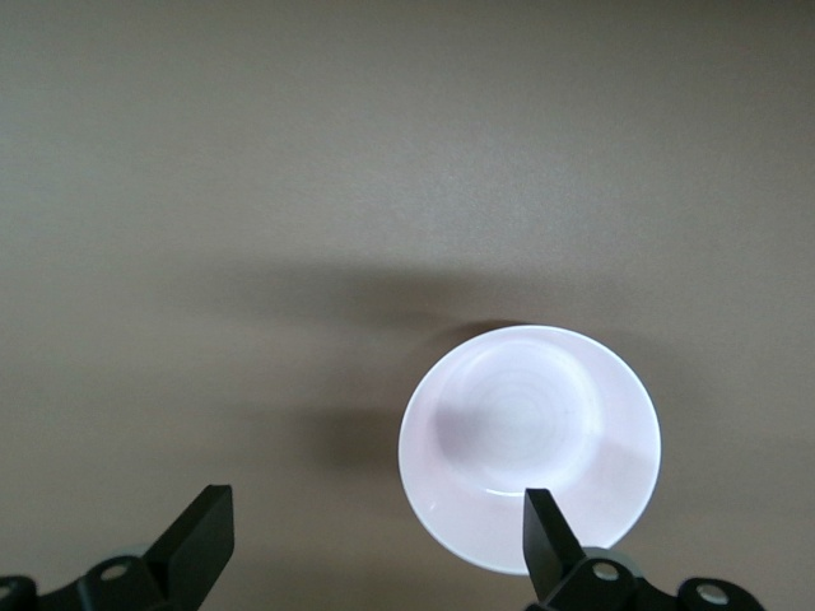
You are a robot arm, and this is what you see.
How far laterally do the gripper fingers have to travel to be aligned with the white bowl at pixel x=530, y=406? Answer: Compared with the fingertips, the white bowl at pixel x=530, y=406 sits off to the side by 7.2 cm right.
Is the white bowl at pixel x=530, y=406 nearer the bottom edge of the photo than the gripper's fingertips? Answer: No.
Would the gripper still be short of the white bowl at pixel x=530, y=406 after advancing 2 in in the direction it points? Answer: Yes.
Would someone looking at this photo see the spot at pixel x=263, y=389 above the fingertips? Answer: Yes.
